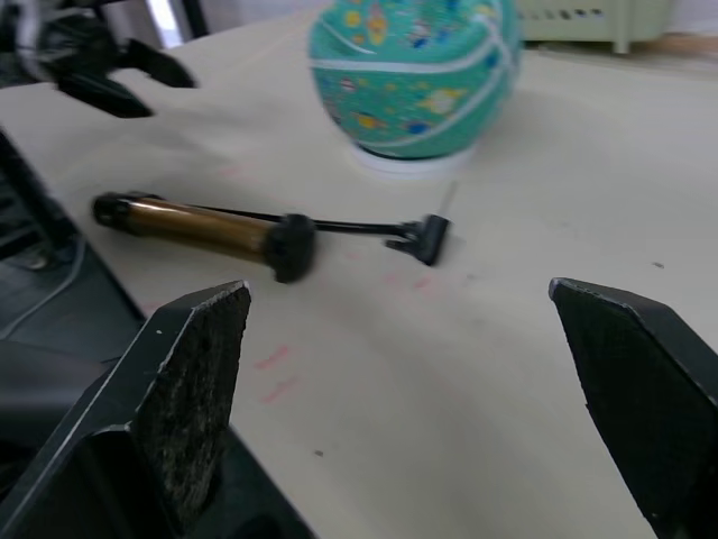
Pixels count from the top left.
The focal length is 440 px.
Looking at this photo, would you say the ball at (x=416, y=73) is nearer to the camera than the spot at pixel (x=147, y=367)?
No.
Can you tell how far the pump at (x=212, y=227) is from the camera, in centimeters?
Approximately 29.6 centimeters.
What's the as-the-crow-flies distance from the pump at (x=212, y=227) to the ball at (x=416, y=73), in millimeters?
Approximately 170 millimeters.
